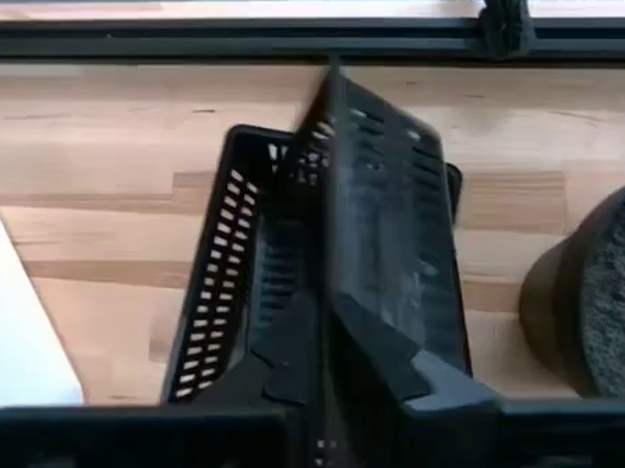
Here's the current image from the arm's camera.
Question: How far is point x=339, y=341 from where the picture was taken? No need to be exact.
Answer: 9 cm

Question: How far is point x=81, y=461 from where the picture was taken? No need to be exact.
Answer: 3 cm

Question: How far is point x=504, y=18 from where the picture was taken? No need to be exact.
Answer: 25 cm

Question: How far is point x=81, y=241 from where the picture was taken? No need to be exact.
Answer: 27 cm

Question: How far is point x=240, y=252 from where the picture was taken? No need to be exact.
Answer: 20 cm

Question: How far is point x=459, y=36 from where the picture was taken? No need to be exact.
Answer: 27 cm

